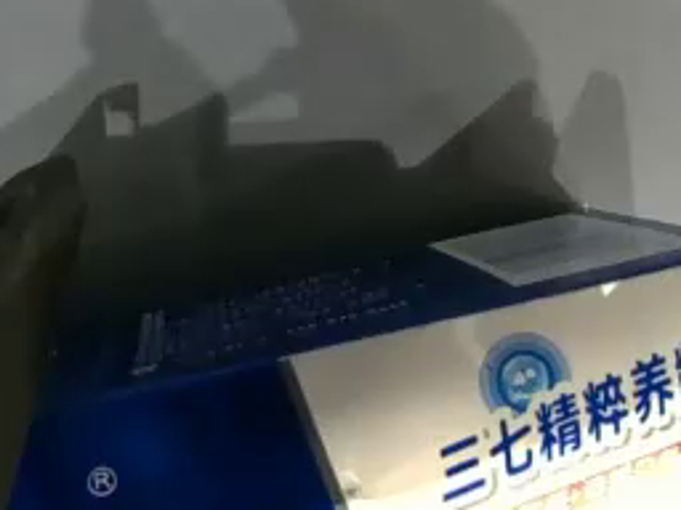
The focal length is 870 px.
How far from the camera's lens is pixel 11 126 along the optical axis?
161mm

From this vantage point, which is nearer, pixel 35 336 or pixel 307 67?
pixel 35 336

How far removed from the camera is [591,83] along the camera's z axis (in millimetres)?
177

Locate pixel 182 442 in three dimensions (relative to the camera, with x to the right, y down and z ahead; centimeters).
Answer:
(-2.0, 2.3, 11.0)

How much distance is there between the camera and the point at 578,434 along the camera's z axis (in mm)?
116

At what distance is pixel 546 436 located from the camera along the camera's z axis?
0.378ft

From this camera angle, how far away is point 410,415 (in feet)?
0.369

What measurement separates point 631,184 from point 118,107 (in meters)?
0.103

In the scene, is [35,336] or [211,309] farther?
[211,309]

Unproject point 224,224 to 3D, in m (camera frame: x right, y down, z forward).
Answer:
(-0.022, -0.006, 0.167)

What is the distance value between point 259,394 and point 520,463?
1.39 inches

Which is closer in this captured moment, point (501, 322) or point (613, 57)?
point (501, 322)

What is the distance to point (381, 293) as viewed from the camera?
0.452ft

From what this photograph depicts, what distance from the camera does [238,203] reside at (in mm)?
168

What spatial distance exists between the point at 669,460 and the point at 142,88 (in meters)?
0.110

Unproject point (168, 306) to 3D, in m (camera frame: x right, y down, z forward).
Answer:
(-0.031, 0.010, 0.163)

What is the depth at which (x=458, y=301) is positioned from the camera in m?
0.123

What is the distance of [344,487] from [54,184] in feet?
0.189

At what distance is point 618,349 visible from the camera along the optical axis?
0.116m

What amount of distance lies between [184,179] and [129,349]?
0.041 m

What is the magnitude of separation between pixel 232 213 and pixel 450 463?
0.073m
